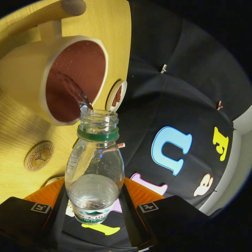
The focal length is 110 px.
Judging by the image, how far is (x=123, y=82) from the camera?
0.541m

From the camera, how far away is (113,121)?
89mm

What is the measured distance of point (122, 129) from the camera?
0.718m

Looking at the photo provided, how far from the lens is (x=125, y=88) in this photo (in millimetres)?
627

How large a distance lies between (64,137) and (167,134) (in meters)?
0.641

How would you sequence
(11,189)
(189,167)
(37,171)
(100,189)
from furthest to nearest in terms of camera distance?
(189,167) → (37,171) → (11,189) → (100,189)

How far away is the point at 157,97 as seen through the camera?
2.882 feet

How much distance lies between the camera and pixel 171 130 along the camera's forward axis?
30.12 inches

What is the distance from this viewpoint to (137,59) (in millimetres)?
860

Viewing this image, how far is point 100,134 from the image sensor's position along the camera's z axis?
0.085 meters

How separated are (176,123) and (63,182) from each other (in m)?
0.829

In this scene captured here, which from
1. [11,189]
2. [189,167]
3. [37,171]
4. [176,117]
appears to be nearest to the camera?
[11,189]

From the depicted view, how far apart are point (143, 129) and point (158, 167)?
0.952ft

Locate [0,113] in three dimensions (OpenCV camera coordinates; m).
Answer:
(-0.154, -0.023, 0.078)

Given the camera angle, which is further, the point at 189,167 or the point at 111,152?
the point at 189,167

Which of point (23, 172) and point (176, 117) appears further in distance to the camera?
point (176, 117)

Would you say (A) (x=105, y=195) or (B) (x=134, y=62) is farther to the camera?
(B) (x=134, y=62)

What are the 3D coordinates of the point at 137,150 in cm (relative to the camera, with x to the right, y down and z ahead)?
(7.3, 16.9, 67.7)

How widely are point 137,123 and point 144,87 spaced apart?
0.376 meters

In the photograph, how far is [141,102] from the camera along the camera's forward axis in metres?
0.829

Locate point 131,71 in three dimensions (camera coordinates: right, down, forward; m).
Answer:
(0.077, -0.537, 0.901)

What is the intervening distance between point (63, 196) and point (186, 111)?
100.0 cm

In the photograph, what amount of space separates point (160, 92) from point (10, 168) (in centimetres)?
103.6
